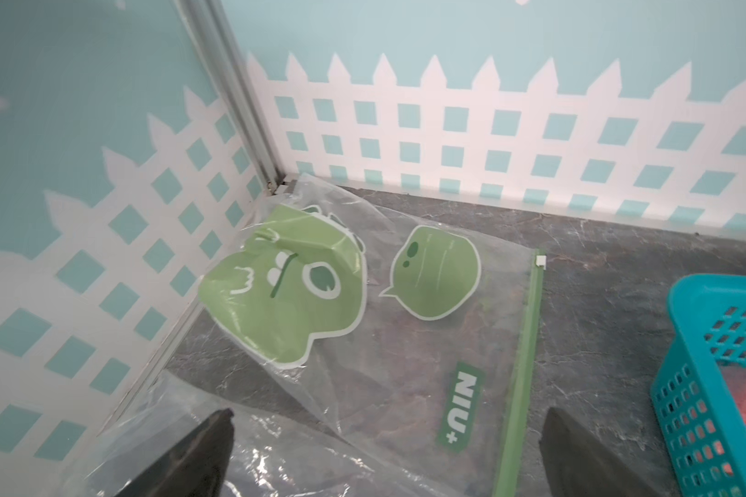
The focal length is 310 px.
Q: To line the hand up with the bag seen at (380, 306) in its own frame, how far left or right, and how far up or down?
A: Move the gripper 6 mm to the left and 112 mm down.
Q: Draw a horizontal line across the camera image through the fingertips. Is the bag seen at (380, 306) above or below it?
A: In the camera image, the bag seen at (380, 306) is above the fingertips.
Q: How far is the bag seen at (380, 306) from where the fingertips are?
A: My estimate: 243 mm.
